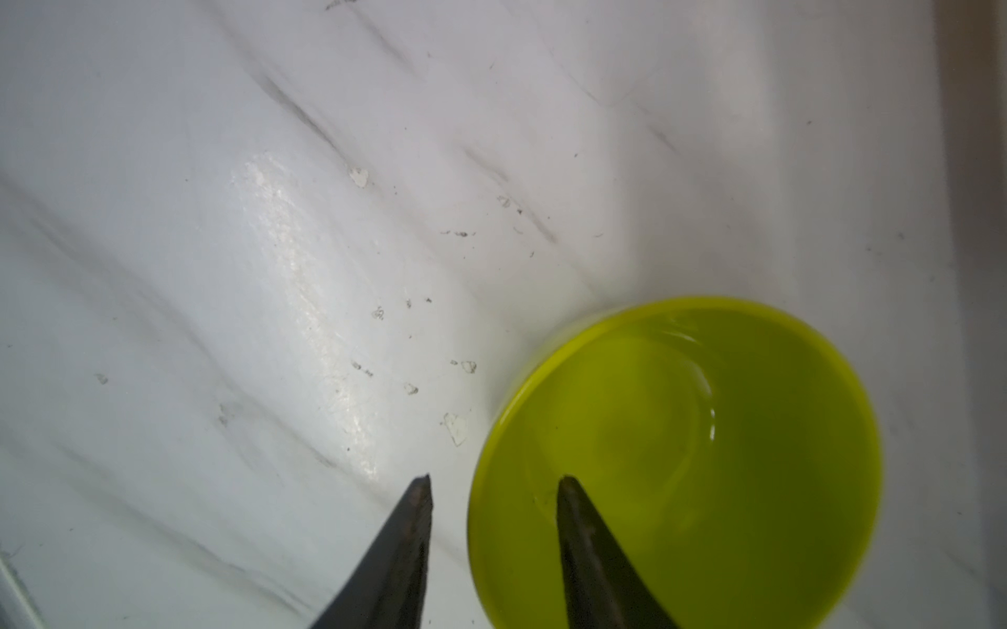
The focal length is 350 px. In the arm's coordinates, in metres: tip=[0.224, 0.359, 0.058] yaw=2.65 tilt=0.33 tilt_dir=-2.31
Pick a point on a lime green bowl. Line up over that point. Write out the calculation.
Lime green bowl: at (700, 409)
Where the gripper would land: (486, 498)
Error right in the picture ≈ 0.086 m
Error up in the picture ≈ 0.004 m
Picture right, in the arm's axes = (cos(yaw), sin(yaw)) = (cos(2.65), sin(2.65)) = (-0.882, 0.472)
Picture up, in the arm's axes = (-sin(yaw), cos(yaw)) = (-0.472, -0.882)
Move = error right * picture right + error up * picture up = 0.086 * (-0.882, 0.472) + 0.004 * (-0.472, -0.882) = (-0.078, 0.037) m
New position = tip + move = (0.224, 0.359) + (-0.078, 0.037) = (0.146, 0.396) m
Length of the move = sqrt((-0.078)^2 + 0.037^2) = 0.086 m
Lined up before the move (within 0.02 m)? 0.086 >= 0.02, so no
